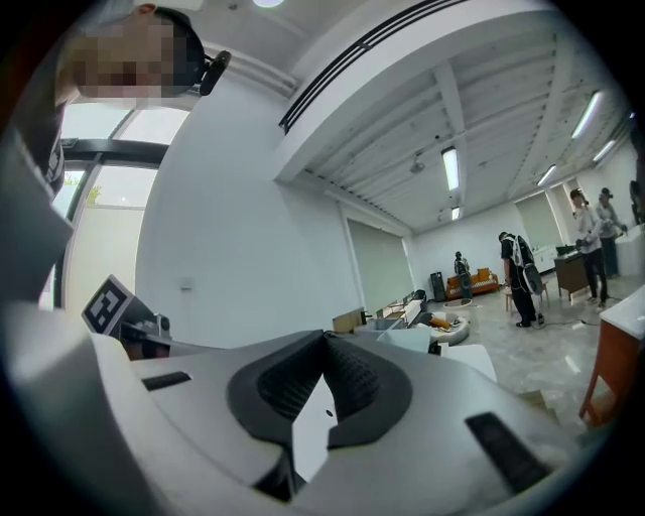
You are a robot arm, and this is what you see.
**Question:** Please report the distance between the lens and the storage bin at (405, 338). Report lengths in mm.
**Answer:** 408 mm

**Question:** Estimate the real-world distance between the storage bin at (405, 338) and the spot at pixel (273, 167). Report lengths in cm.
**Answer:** 204.7 cm

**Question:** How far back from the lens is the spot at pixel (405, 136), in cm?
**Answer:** 148.9 cm

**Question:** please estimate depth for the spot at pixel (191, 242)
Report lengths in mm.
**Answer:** 947 mm

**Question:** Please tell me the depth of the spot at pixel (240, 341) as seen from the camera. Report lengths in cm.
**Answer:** 99.4 cm

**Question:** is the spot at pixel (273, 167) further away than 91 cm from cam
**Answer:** yes

